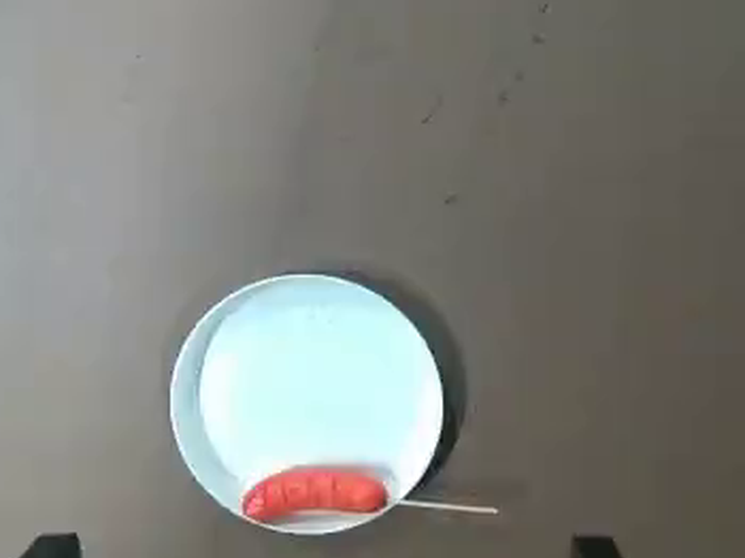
Where would the sausage be in the camera's coordinate system (x forward, y left, z up)? Give x, y, z in cm.
(55.5, 2.3, -15.9)
